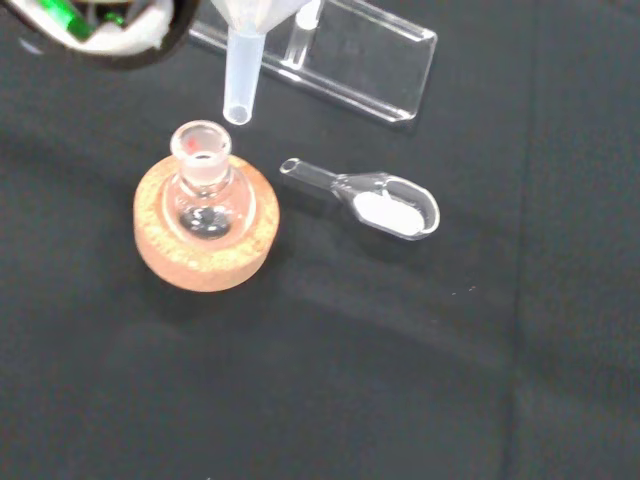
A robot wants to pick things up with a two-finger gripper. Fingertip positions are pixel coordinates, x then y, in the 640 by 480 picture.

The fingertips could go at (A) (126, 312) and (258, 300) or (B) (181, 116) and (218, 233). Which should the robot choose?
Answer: B

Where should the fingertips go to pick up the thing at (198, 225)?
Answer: [[130, 191], [251, 147]]

